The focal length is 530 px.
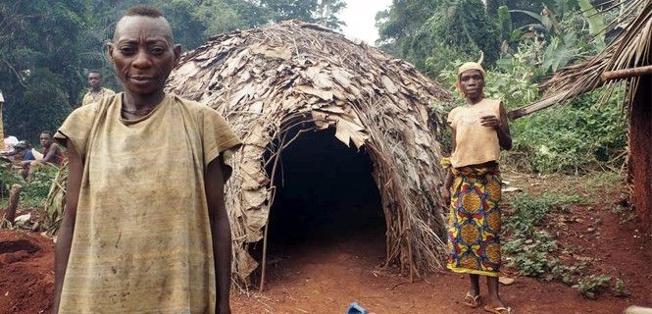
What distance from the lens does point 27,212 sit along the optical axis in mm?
8070

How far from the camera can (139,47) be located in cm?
164

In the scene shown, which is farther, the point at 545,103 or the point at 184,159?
the point at 545,103

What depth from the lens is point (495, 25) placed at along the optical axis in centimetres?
1598

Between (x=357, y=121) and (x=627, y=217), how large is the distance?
3.46 meters

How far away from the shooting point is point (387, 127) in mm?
5559

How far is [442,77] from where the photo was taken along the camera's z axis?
1330cm

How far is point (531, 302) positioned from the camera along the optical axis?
4367 millimetres

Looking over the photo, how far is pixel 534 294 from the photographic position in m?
4.56

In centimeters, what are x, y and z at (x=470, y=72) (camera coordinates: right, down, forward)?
(108, -64, 397)

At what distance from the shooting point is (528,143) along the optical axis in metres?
9.27

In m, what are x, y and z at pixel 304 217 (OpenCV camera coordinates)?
(-0.30, 0.85, 7.45)

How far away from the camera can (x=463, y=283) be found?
492 cm

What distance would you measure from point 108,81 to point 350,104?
55.5 feet

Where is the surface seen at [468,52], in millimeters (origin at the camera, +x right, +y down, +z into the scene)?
(4141, -3041, 15383)

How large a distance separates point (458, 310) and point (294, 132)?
3.15 metres

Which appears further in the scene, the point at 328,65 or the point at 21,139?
the point at 21,139

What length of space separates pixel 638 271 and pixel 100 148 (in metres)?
4.97

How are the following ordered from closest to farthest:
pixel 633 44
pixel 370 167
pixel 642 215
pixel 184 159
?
pixel 184 159
pixel 633 44
pixel 642 215
pixel 370 167

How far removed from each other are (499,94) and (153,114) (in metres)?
9.54

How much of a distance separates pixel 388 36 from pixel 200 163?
23344 mm

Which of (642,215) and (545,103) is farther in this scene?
(642,215)

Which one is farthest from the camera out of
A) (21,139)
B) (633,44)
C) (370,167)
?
(21,139)
